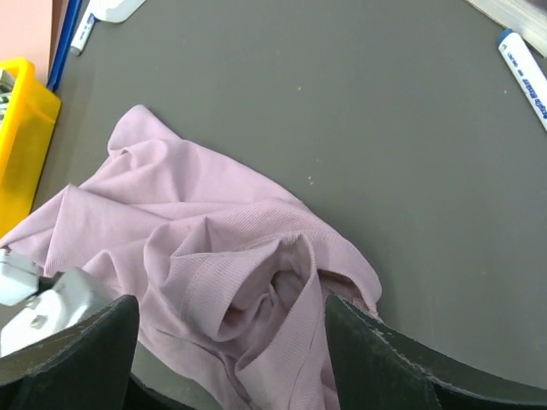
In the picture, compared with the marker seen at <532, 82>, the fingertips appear lower.
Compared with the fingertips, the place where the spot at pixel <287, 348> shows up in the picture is lower.
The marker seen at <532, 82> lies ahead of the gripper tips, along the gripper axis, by 163 millimeters.
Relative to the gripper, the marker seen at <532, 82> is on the right.
